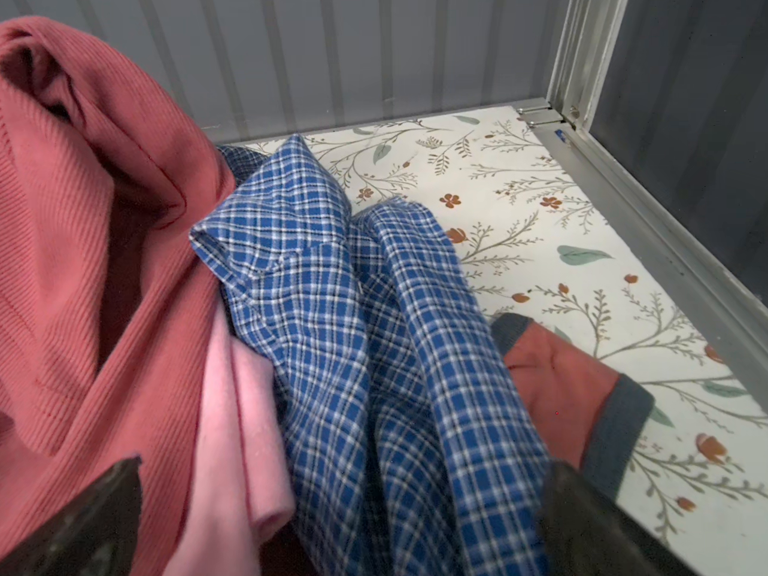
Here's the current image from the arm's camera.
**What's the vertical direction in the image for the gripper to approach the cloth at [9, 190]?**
Up

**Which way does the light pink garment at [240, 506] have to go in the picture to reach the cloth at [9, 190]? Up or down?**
Up

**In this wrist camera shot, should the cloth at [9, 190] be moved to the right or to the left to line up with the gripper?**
Right

